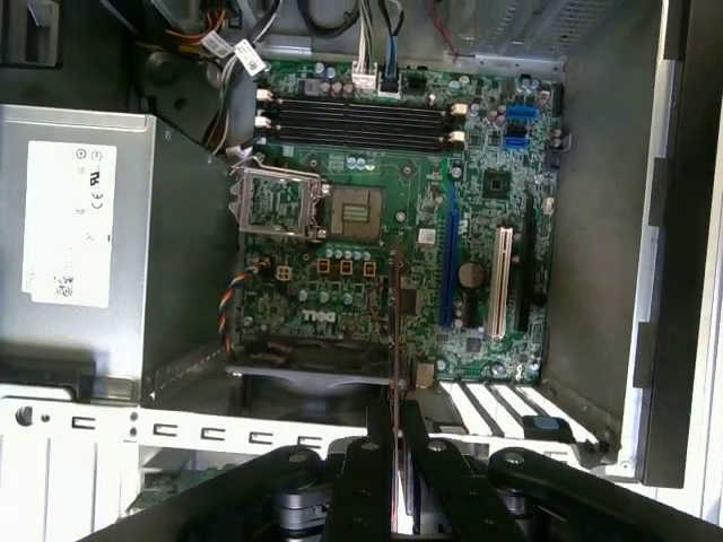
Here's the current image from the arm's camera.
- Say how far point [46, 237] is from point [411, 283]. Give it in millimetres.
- Roughly 241 mm.
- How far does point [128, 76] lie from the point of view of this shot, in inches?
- Roughly 14.0 in.
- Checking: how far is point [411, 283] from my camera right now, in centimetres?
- Roughly 35.7 cm.
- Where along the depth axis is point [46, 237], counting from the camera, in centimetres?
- Roughly 21.6 cm.
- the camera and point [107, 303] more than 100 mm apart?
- Yep.
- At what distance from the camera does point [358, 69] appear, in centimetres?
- Roughly 32.6 cm.
